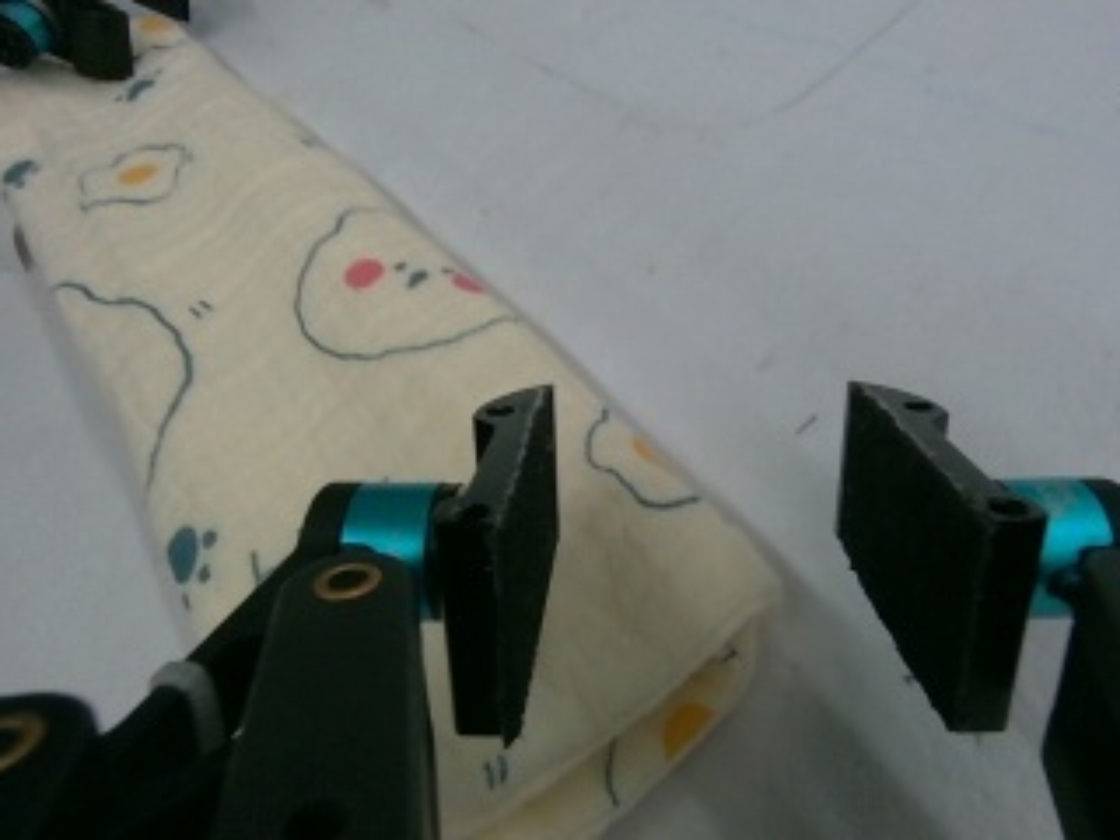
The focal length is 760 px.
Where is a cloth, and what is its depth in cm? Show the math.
Position in the image: (299, 348)
Opposite edges: (169, 572), (465, 270)
Size in pixels = √((465 - 169)² + (572 - 270)²) = 423 px
Real size ≈ 7.8 cm
Distance from the camera = focal length · real size / size in pixels = 760 · 7.8 / 423 = 14.0 cm
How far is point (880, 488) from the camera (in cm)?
8.7
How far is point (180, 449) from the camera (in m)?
0.146
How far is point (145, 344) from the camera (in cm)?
16.5
